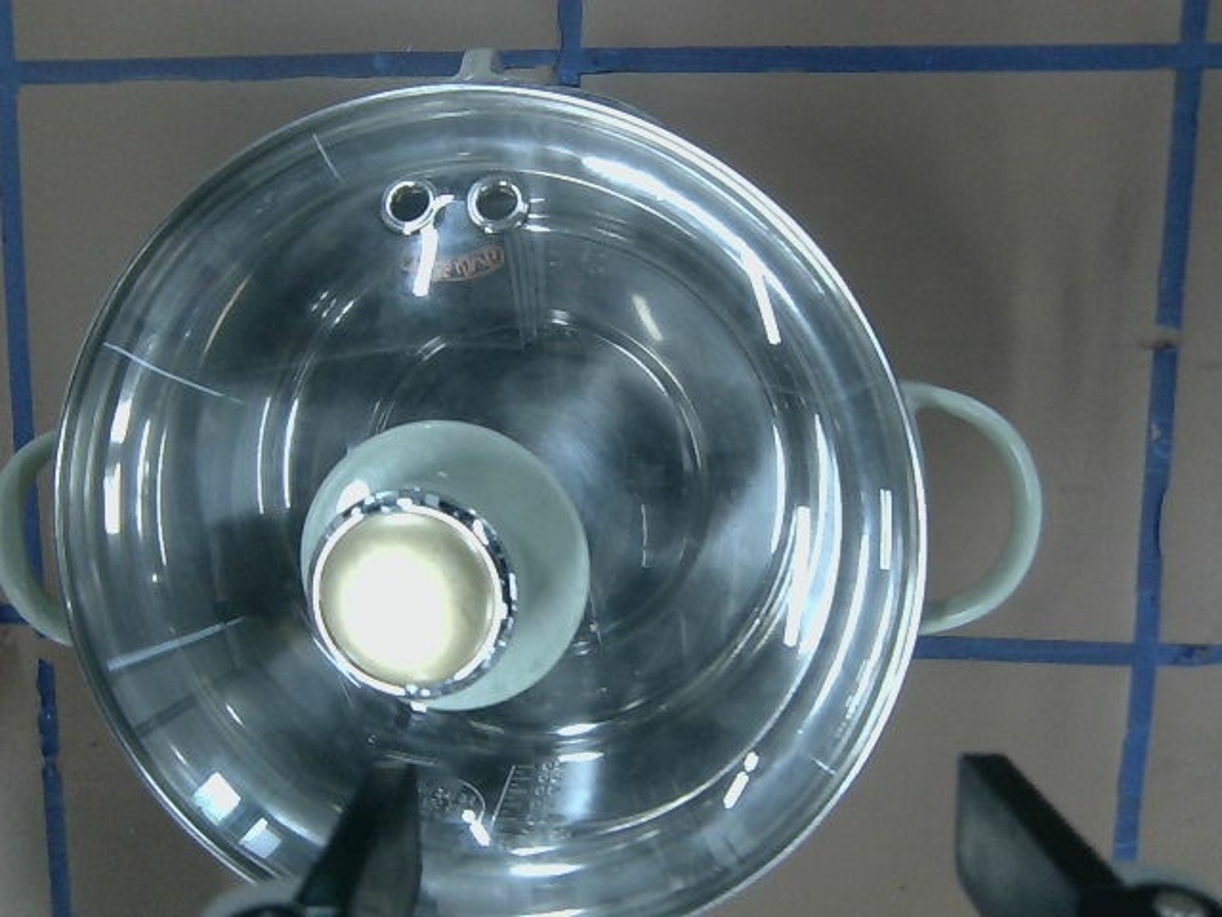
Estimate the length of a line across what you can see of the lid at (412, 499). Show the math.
Actual size ≈ 24.1 cm
Opposite edges: (62, 499), (921, 499)
Size in pixels = 921 - 62 = 859 px
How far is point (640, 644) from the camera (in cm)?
33.5
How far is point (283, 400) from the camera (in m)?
0.323
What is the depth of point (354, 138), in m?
0.243
